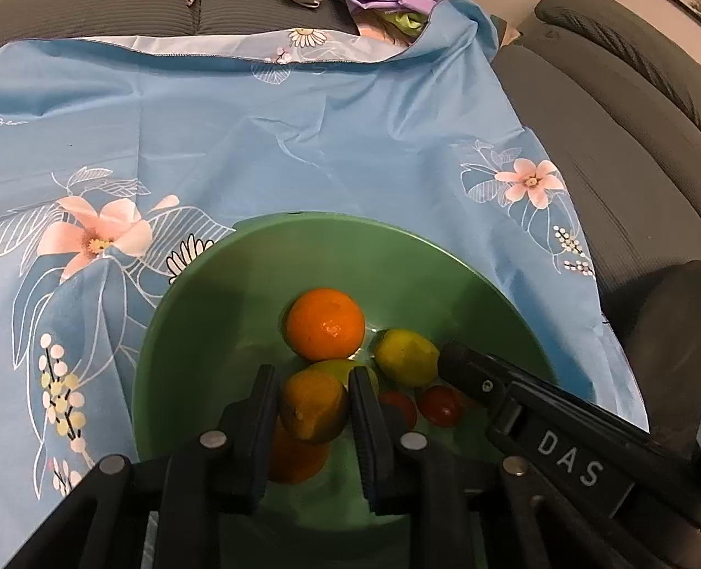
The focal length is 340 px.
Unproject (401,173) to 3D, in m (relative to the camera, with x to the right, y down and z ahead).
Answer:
(0.070, -0.148, 0.436)

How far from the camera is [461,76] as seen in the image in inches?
20.14

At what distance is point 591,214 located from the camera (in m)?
0.465

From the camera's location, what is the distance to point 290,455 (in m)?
0.132

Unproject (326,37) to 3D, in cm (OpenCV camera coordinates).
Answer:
(-2.6, -36.5, 40.2)

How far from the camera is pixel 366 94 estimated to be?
45.3 cm

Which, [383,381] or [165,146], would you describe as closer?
[383,381]

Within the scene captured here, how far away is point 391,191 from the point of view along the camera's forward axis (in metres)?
0.394

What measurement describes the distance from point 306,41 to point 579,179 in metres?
0.503

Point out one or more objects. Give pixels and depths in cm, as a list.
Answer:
- green bowl [207, 317]: 14.4 cm
- yellow-orange citrus [314, 405]: 11.3 cm
- blue cloth [262, 141]: 31.8 cm

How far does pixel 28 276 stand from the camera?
0.449 ft

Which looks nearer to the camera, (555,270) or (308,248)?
(308,248)

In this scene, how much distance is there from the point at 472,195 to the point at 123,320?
45.8 centimetres

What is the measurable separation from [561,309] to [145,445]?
38.8 centimetres

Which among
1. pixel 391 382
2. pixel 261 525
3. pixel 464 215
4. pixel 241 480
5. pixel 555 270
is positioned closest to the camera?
pixel 241 480

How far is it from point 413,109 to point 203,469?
1.864 ft

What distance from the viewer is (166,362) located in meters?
0.107

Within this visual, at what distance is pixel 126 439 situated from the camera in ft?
0.365
